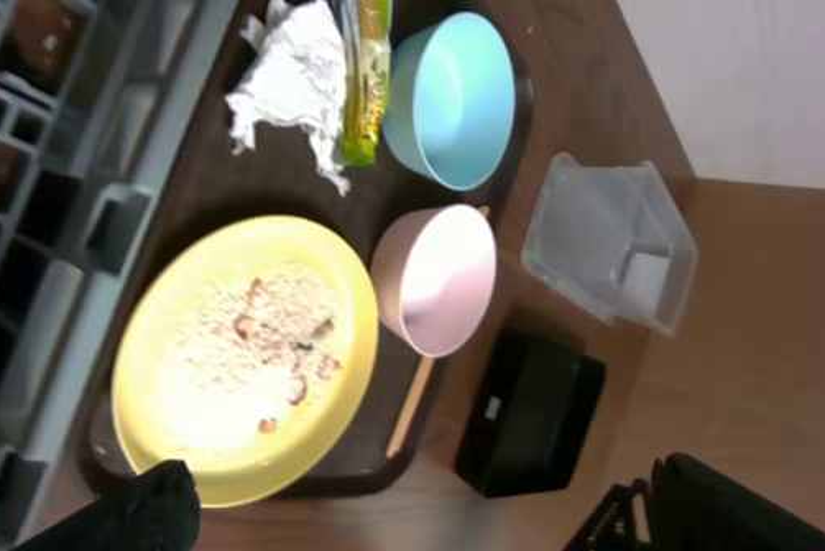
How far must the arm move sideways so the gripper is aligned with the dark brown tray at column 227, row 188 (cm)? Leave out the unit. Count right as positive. -10.8
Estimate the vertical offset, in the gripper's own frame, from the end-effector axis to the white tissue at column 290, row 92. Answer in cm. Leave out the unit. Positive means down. -4.4
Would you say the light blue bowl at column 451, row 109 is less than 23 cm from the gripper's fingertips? no
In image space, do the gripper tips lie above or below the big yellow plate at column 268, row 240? below
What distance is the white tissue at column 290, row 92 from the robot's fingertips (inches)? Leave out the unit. 10.2
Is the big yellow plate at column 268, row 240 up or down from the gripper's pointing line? down
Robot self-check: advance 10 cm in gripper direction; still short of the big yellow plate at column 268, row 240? yes
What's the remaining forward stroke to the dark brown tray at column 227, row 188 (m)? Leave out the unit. 0.229
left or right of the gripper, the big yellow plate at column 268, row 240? left
